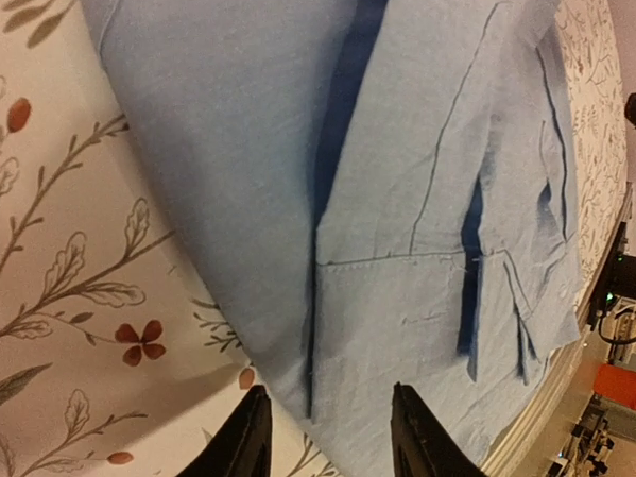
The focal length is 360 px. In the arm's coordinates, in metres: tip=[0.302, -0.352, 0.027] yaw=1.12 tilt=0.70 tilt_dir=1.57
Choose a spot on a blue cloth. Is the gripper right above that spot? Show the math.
Blue cloth: at (378, 107)
Where the gripper would land: (294, 369)
Error right in the picture: about 0.028 m
Error up in the picture: about 0.081 m
Picture right, in the arm's axes = (cos(yaw), sin(yaw)) = (cos(1.12), sin(1.12)) = (0.436, 0.900)
Picture up, in the arm's axes = (-sin(yaw), cos(yaw)) = (-0.900, 0.436)
Move = error right * picture right + error up * picture up = 0.028 * (0.436, 0.900) + 0.081 * (-0.900, 0.436) = (-0.061, 0.061) m
New position = tip + move = (0.302, -0.352) + (-0.061, 0.061) = (0.241, -0.291) m
Distance to move = sqrt((-0.061)^2 + 0.061^2) = 0.086 m
Lined up (within 0.02 m)? 0.086 >= 0.02, so no
